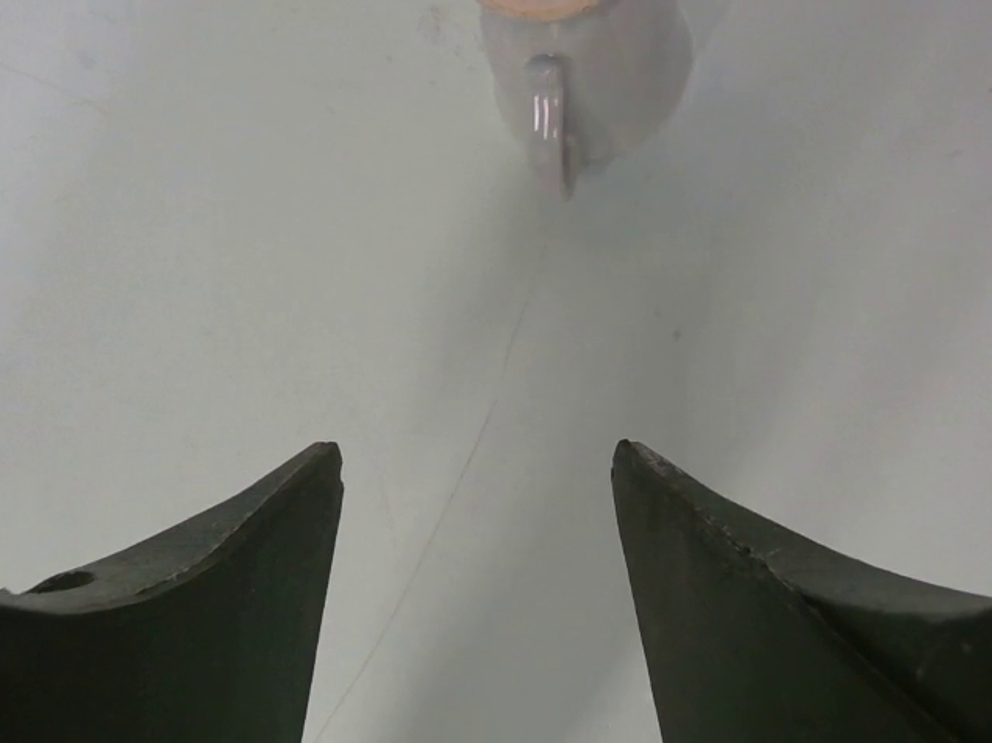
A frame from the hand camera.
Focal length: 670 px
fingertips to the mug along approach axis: 15.4 cm
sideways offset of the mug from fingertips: right: 3.9 cm
